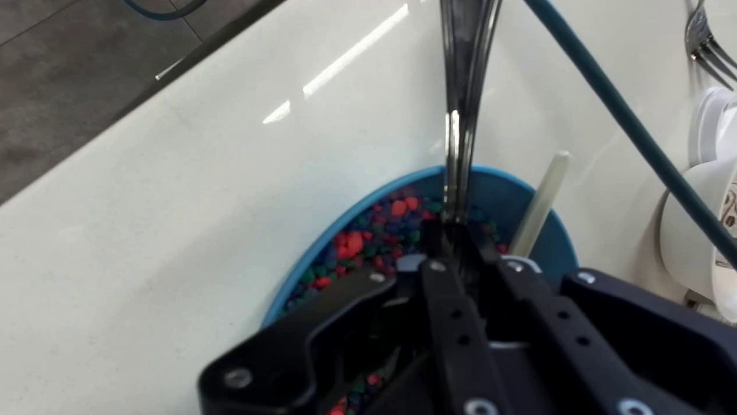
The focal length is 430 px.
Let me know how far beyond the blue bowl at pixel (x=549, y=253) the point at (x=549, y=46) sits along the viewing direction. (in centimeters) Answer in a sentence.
It's 6.6 centimetres farther away.
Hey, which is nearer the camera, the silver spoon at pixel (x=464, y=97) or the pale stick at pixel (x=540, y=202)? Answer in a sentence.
The silver spoon sits closer.
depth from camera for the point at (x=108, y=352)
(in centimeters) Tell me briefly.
Maybe 16.5 centimetres.
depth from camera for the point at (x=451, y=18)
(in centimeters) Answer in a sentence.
I'd say 14.2 centimetres.
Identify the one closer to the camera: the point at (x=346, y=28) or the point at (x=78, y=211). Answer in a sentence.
The point at (x=78, y=211) is in front.
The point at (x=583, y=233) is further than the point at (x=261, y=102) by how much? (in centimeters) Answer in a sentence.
It's 13.7 centimetres farther away.
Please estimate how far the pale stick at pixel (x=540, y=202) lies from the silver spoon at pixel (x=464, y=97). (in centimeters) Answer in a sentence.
That's roughly 6.6 centimetres.
